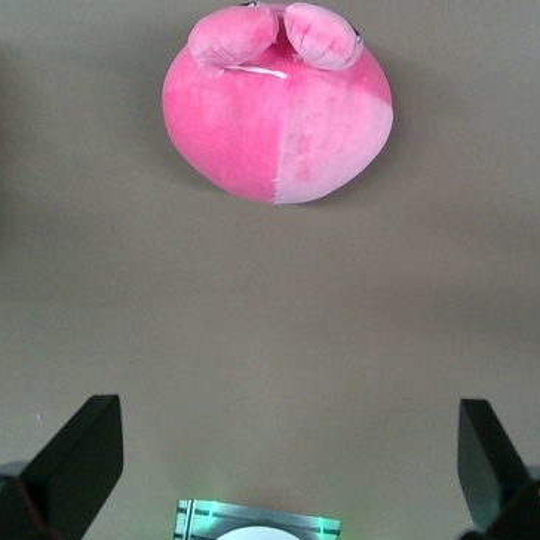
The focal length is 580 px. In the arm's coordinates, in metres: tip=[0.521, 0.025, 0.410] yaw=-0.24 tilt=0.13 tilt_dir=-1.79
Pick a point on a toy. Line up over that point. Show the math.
Toy: at (276, 91)
Where the gripper would land: (315, 184)
Offset right in the image ≈ -0.025 m
Offset up in the image ≈ 0.076 m
Image right, in the arm's axes = (cos(yaw), sin(yaw)) = (cos(-0.24), sin(-0.24)) = (0.971, -0.238)
Image up, in the arm's axes = (-sin(yaw), cos(yaw)) = (0.238, 0.971)
Move = offset right × image right + offset up × image up = -0.025 × (0.971, -0.238) + 0.076 × (0.238, 0.971) = (-0.006, 0.080) m
Goal = tip + move = (0.521, 0.025) + (-0.006, 0.080) = (0.515, 0.105) m
Length of the move = √((-0.006)² + 0.080²) = 0.080 m
Lined up to begin with (within 0.02 m)? 0.080 ≥ 0.02, so no
